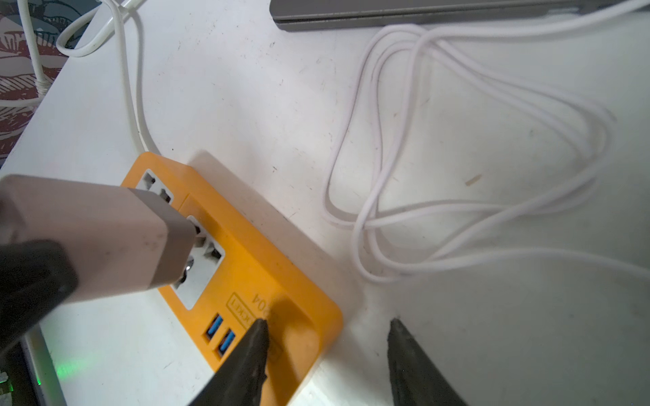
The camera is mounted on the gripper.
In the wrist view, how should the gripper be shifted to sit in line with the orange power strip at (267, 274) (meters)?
left by 0.027 m and up by 0.015 m
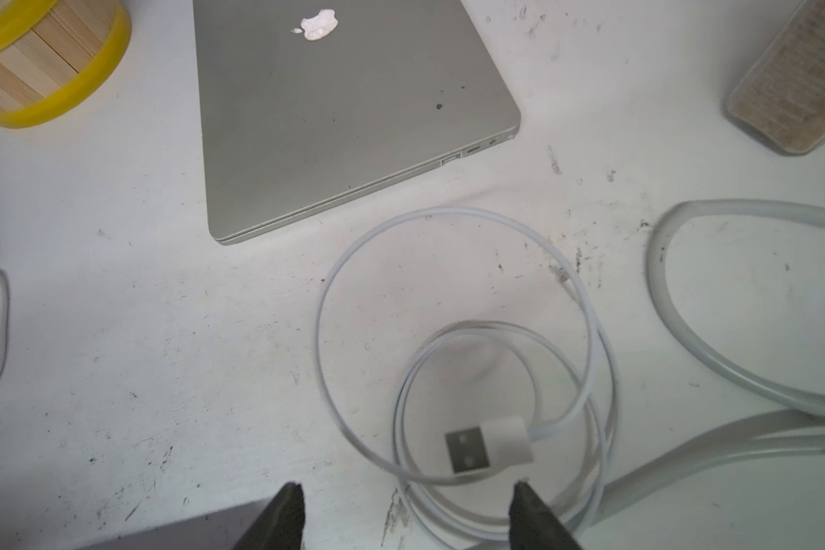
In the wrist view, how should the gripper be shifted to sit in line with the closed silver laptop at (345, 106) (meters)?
left by 0.042 m and up by 0.097 m
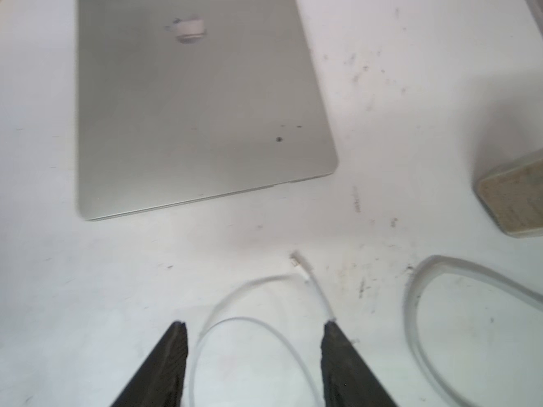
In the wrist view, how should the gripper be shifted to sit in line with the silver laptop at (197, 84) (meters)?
left by 0.049 m and up by 0.048 m
